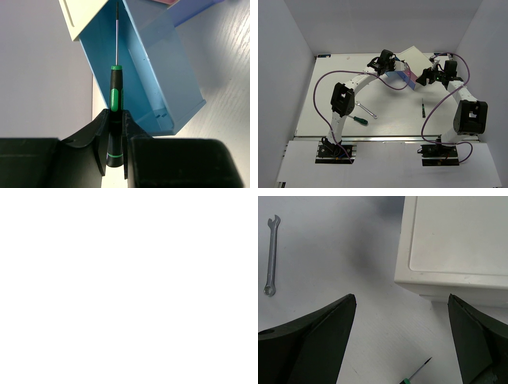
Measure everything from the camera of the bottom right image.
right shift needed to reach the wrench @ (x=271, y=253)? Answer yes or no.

No.

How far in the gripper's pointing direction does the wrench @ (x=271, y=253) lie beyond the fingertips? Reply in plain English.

Approx. 21.2 centimeters.

